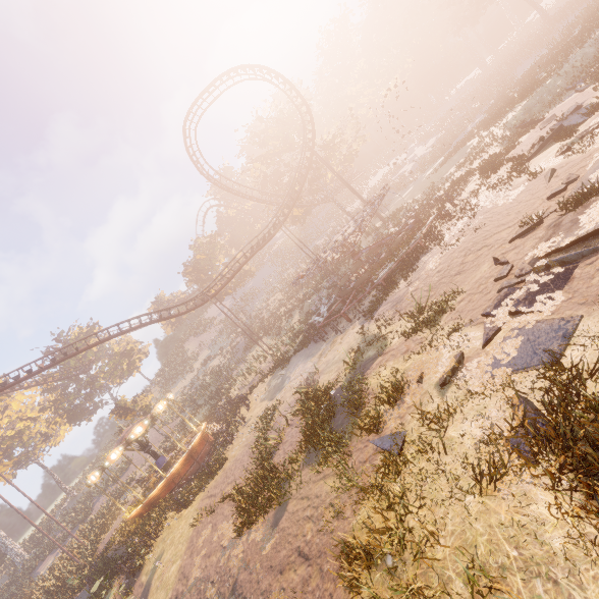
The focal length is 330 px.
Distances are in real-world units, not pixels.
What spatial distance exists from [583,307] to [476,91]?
62165 millimetres

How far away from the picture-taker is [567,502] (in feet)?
14.0

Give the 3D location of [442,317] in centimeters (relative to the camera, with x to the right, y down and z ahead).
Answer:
(507, 63, 1166)

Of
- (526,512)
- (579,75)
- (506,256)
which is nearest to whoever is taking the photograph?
(526,512)

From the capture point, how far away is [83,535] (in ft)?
97.9

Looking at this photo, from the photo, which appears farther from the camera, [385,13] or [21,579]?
[385,13]

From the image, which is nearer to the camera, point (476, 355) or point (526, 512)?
point (526, 512)

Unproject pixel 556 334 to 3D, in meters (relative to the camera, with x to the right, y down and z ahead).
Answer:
(5.44, 0.74, 7.01)

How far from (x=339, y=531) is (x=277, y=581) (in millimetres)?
2250

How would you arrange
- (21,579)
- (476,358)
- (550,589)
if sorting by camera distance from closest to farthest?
(550,589) → (476,358) → (21,579)

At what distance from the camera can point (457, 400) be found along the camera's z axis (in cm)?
758

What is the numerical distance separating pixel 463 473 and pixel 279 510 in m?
6.37

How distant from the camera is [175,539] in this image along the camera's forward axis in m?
15.3

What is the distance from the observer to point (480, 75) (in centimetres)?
6536

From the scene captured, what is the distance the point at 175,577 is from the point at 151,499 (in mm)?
10512

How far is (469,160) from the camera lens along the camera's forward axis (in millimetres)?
26435

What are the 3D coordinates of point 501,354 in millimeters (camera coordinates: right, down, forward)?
(4807, 1297, 7859)

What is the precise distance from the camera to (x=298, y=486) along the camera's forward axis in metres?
9.90

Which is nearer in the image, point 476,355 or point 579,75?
point 476,355

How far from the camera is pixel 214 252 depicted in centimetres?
5188

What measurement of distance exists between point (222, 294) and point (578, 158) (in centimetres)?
4426

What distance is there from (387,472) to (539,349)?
4266mm

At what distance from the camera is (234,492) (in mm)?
13001
